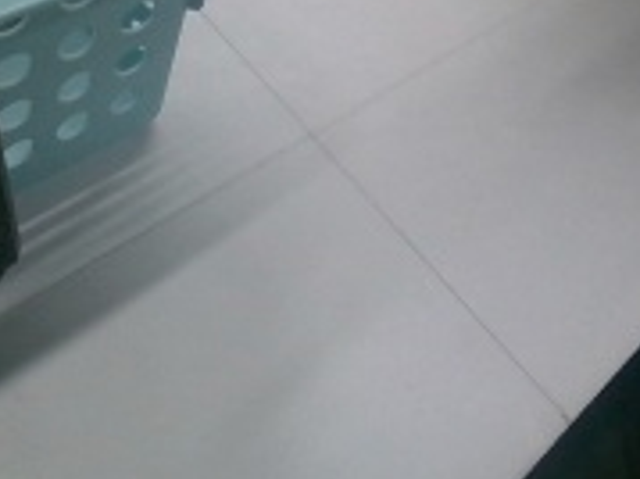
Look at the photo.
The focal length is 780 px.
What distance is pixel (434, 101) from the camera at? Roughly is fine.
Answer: 10 in
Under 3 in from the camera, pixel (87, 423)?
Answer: no
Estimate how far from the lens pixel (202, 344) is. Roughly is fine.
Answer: 8 in
